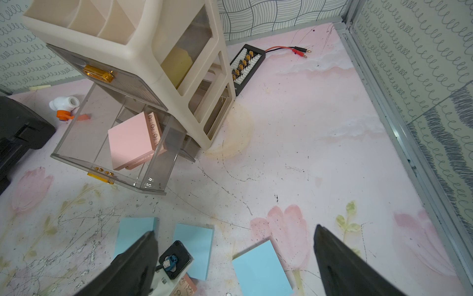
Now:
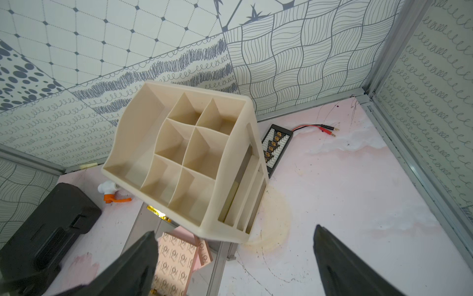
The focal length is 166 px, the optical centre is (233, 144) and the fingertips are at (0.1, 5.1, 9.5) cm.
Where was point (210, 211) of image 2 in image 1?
[140, 30]
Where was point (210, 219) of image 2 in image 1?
[140, 40]
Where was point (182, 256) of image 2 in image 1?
[130, 129]
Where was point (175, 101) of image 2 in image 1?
out of view
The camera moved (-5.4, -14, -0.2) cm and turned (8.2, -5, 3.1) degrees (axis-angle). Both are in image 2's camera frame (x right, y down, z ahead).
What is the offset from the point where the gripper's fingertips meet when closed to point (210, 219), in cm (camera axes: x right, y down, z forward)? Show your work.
Match in image 1: (140, 40)
Lens distortion: small, but non-square pixels can throw off triangulation
Depth ≈ 17.8 cm
Right of the camera ≈ -2.6 cm
Down from the camera ≈ 7.5 cm
From the fingertips = (right, down, depth) - fingertips = (-2.6, 7.5, 17.8) - (0.1, 5.1, 9.5) = (-2.7, 2.4, 8.3) cm
Between the fingers? no
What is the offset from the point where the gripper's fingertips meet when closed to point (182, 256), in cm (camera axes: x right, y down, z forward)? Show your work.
Match in image 1: (130, 129)
Lens distortion: small, but non-square pixels can throw off triangulation
Depth ≈ 29.6 cm
Right of the camera ≈ -9.2 cm
Down from the camera ≈ 18.6 cm
From the fingertips = (right, down, depth) - fingertips = (-9.2, 18.6, 29.6) - (0.1, 5.1, 9.5) = (-9.3, 13.5, 20.1) cm
Between the fingers? no
